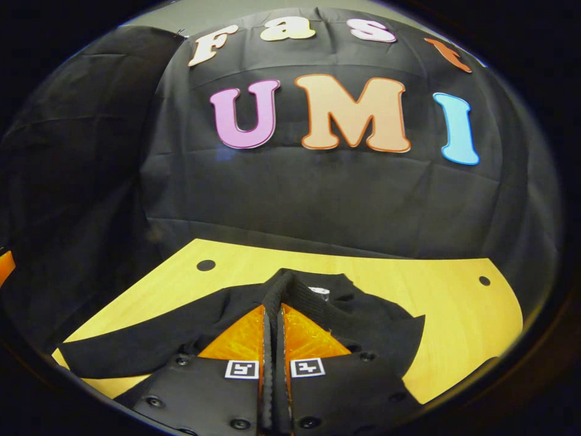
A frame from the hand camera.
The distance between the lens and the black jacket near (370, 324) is 10.9 inches.
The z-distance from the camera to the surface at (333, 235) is 27.4 inches.
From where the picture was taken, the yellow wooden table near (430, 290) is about 14.6 inches away.
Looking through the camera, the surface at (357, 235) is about 26.2 inches away.
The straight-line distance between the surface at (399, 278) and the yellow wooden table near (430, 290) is 3.9 inches.
